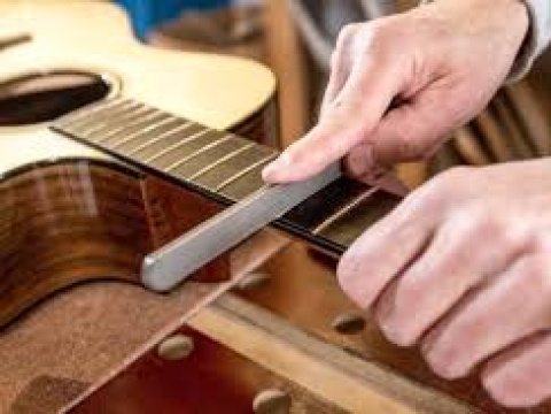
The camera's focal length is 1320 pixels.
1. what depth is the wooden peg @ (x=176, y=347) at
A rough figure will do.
80 cm
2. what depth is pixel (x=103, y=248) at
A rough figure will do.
91 cm
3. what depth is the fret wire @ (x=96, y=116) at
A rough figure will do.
96 cm
